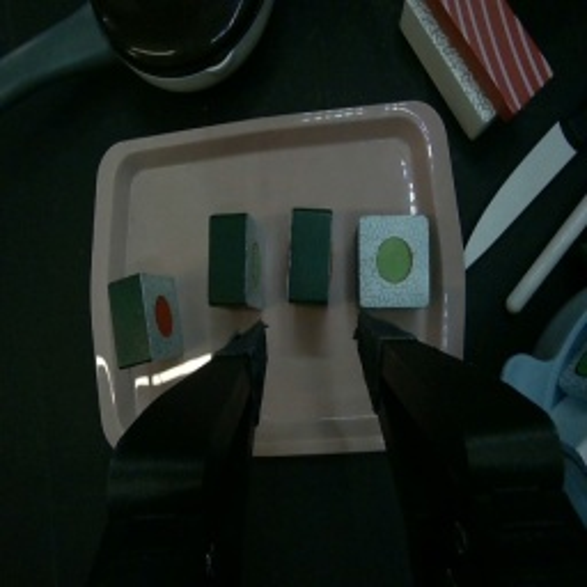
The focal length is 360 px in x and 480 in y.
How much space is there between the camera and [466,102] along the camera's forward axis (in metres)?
0.19

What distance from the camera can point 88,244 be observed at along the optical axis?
229 mm

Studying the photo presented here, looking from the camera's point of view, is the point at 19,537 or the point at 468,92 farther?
the point at 19,537

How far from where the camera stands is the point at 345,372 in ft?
0.66

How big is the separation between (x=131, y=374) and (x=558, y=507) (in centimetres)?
21.2

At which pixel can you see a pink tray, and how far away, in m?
(274, 161), 0.216 m

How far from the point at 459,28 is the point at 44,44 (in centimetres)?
23.3

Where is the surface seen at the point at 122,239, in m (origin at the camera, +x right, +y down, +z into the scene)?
(-0.106, -0.026, 0.224)

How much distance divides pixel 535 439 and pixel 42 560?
0.27 m

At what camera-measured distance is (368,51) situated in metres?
0.21

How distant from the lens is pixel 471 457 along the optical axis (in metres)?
0.07

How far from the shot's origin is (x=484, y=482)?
70mm

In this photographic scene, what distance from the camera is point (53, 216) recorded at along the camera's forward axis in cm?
23.4

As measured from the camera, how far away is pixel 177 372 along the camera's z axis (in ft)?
0.71

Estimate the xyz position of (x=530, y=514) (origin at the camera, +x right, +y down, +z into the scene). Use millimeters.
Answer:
(45, 31, 68)

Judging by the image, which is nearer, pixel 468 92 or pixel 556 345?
pixel 556 345

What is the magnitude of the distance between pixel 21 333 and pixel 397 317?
0.775 ft

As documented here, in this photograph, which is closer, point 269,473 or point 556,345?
point 556,345
